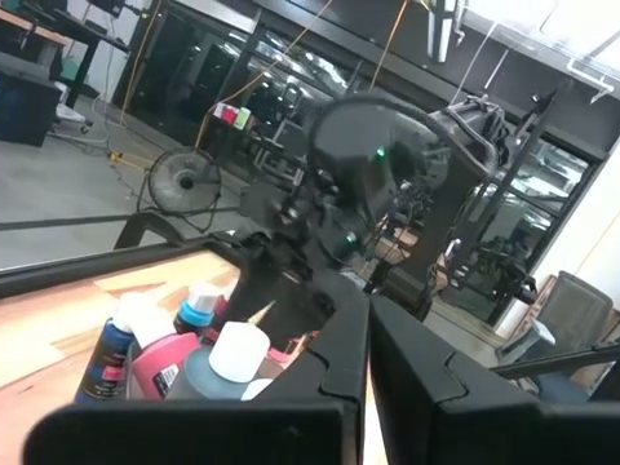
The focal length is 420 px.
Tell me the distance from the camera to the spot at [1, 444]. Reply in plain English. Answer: Close to 29.1 cm.
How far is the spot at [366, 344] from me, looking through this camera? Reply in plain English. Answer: The depth is 7.8 cm.
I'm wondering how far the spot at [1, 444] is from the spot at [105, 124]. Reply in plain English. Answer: Somewhere around 430.8 cm.
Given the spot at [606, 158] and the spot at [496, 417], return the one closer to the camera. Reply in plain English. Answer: That would be the spot at [496, 417].
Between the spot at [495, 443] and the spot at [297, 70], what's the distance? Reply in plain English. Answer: Approximately 414.6 cm.
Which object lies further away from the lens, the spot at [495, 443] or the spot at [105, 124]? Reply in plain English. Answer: Probably the spot at [105, 124].
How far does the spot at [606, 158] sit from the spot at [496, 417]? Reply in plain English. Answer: It comes to 407.5 cm.
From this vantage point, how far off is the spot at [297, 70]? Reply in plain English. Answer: Close to 389.7 cm.
